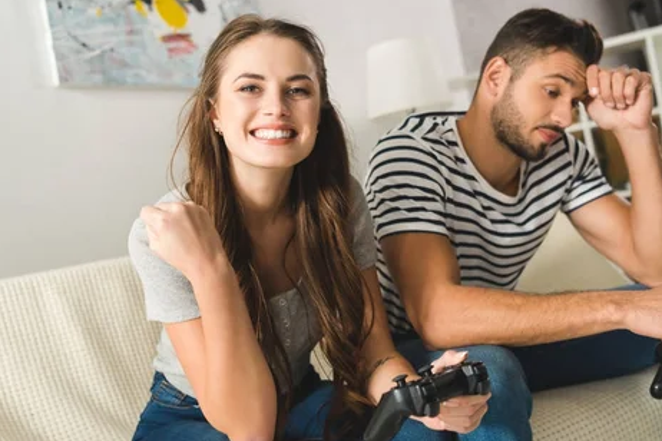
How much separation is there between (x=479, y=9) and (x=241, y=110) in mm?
2391

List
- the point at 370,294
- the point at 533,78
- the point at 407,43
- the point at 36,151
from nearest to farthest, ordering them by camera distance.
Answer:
the point at 370,294, the point at 533,78, the point at 36,151, the point at 407,43

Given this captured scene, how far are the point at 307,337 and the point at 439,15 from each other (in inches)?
89.8

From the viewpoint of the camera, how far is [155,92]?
2.28 m

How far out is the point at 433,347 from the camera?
52.0 inches

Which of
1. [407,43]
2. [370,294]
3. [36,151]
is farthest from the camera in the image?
[407,43]

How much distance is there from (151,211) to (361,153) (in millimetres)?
1918

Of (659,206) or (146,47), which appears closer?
(659,206)

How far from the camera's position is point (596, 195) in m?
1.68

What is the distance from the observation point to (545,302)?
1302mm

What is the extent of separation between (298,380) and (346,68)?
5.92 ft

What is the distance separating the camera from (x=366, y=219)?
1321 mm

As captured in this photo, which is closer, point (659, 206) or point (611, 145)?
point (659, 206)

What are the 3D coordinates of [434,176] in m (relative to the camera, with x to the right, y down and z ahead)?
(0.17, -0.07, 1.43)

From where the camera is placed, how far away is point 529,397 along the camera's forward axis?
118 cm

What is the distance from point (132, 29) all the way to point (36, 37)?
0.85 feet

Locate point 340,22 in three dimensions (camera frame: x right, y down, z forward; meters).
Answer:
(0.03, -0.66, 2.92)

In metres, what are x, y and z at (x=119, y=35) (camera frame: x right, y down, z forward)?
(-0.51, -0.45, 2.15)

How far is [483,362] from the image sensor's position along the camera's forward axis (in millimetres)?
1129

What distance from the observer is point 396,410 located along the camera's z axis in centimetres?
99

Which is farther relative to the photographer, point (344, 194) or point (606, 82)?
point (606, 82)

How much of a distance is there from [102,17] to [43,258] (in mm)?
593

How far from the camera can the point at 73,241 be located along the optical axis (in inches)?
80.5
